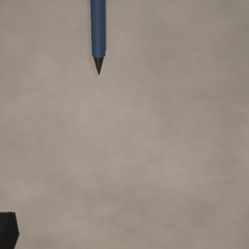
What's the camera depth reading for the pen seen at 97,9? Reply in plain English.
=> 182 millimetres or so.
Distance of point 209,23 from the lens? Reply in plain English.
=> Maybe 195 millimetres.
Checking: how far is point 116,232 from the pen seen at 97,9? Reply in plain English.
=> ~200 millimetres
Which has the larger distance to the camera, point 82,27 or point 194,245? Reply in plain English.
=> Point 194,245 sits farther back.
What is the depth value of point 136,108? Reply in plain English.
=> It's about 226 millimetres away.
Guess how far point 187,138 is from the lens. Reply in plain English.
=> It's 239 millimetres away.
